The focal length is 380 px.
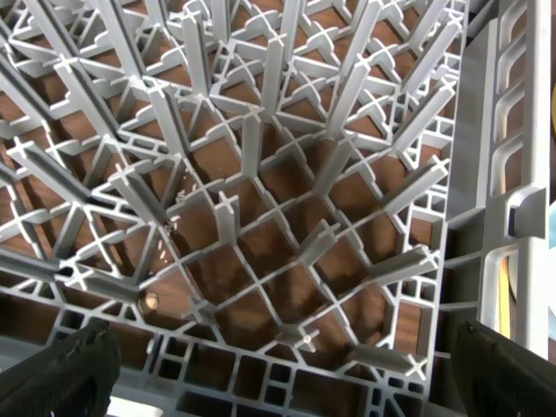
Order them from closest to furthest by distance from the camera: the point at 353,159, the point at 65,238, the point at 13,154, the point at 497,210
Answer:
the point at 13,154, the point at 497,210, the point at 65,238, the point at 353,159

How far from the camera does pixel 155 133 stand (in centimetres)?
28.9

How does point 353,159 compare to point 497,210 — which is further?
point 353,159

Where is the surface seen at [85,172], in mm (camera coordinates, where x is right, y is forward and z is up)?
(-142, 277, 27)

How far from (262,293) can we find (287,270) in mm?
24

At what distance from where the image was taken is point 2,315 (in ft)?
0.796

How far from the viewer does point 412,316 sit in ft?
0.873

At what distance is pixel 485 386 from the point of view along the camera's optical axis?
82mm

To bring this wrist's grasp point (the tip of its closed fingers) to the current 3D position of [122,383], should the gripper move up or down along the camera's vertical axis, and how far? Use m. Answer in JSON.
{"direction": "down", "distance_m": 0.061}

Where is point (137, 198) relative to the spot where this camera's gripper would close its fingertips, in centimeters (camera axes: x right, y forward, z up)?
(-7.8, 11.5, 3.9)

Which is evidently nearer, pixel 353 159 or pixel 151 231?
pixel 151 231

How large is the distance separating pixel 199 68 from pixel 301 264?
155 mm

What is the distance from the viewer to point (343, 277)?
0.269m

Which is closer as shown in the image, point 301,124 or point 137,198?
point 137,198

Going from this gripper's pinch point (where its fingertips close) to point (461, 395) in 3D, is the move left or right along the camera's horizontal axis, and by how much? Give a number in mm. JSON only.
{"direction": "right", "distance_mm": 46}

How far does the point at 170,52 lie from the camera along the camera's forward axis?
30.4 cm

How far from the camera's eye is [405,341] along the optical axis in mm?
262

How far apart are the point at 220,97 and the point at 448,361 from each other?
25.0 centimetres

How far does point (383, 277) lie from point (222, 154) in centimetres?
14.8

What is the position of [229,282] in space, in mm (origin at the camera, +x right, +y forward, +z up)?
(-33, 261, -51)

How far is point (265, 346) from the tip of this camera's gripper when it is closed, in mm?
159

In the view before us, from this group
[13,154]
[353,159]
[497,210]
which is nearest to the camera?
[13,154]

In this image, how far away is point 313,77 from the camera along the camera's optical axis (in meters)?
0.315

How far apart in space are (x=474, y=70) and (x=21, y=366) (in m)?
0.341

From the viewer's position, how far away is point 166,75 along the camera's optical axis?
305 mm

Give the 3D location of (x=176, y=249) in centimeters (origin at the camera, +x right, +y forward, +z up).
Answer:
(-7.1, 26.5, -2.9)

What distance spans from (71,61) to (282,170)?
15.2 cm
